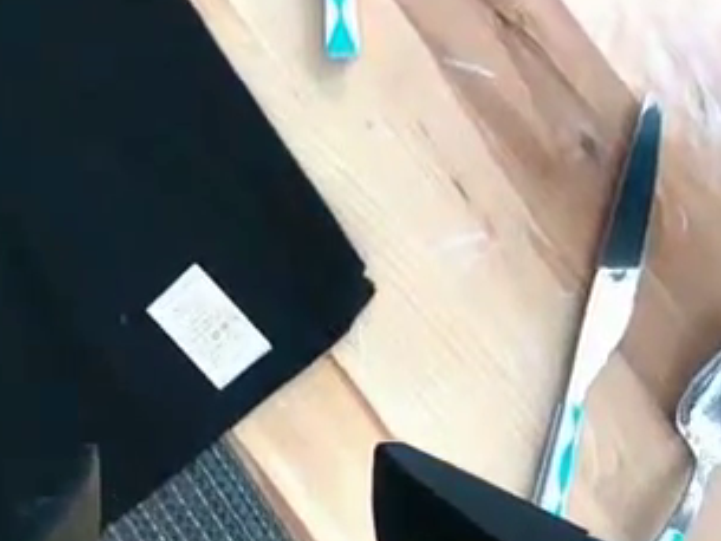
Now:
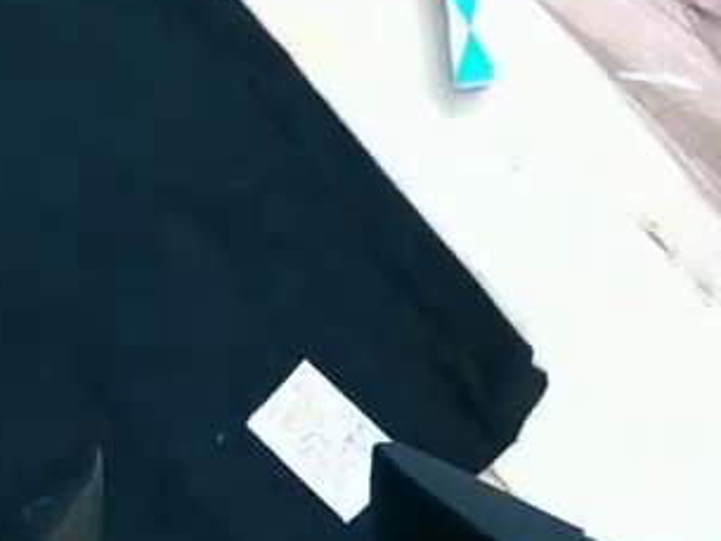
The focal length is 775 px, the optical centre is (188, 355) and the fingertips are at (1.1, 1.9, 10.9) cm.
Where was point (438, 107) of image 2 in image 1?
[312, 73]
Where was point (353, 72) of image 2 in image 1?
[250, 38]
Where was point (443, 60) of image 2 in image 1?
[318, 35]
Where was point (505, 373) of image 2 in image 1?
[343, 281]
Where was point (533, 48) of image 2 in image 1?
[385, 33]
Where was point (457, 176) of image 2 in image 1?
[322, 128]
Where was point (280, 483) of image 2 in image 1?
[168, 355]
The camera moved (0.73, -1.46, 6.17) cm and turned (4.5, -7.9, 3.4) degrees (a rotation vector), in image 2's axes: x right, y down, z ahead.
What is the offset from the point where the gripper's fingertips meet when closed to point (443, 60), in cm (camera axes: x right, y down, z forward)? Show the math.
Match in image 1: (318, 35)
Lens distortion: small
Corrected for the turn = (318, 35) rotated by (-4.5, 7.9, -3.4) degrees = (408, 85)
Shift in x = 408 - 443 = -35 px
Pixels from centre = 408 - 188 = 220 px
Depth = (focal length × move right - pixels from centre × move ahead) / shift = (775 × 0.73 - 220 × 6.17) / (-35) = (565.75 - 1357.4) / (-35) = -791.65 / (-35) = 22.6 cm
Right of the camera = (x - centre x) × depth / focal length = (443 - 188) × 22.6 / 775 = 7.4 cm
Down from the camera = (y - centre y) × depth / focal length = (60 - 355) × 22.6 / 775 = -8.6 cm
From the fingertips = (right, down, depth) - fingertips = (7.4, -8.6, 22.6) - (1.1, 1.9, 10.9) = (6.3, -10.5, 11.7) cm
Would closing now pinch that exact spot? no
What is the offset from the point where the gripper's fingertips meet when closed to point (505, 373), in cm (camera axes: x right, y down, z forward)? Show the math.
Match in image 1: (343, 281)
Lens distortion: small
Corrected for the turn = (343, 281) rotated by (-4.5, 7.9, -3.4) degrees = (454, 328)
Shift in x = 454 - 505 = -51 px
Pixels from centre = 454 - 188 = 266 px
Depth = (focal length × move right - pixels from centre × move ahead) / shift = (775 × 0.73 - 266 × 6.17) / (-51) = (565.75 - 1641.22) / (-51) = -1075.47 / (-51) = 21.1 cm
Right of the camera = (x - centre x) × depth / focal length = (505 - 188) × 21.1 / 775 = 8.6 cm
Down from the camera = (y - centre y) × depth / focal length = (373 - 355) × 21.1 / 775 = 0.5 cm
From the fingertips = (right, down, depth) - fingertips = (8.6, 0.5, 21.1) - (1.1, 1.9, 10.9) = (7.5, -1.4, 10.2) cm
Would closing now pinch that exact spot? no
